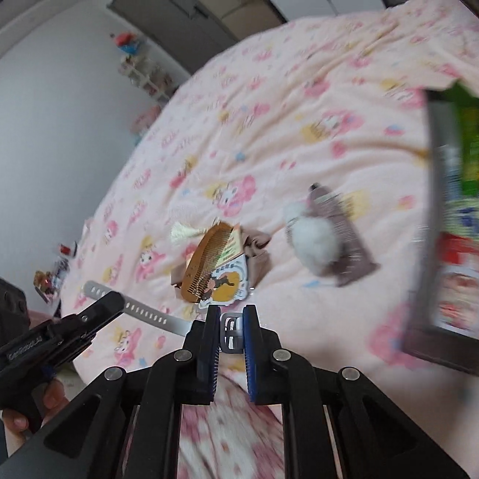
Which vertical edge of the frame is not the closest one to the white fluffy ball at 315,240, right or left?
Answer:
Left.
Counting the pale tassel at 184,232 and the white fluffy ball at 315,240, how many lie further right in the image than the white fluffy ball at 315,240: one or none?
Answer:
None.
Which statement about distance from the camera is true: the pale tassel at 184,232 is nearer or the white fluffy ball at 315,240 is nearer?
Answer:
The white fluffy ball is nearer.
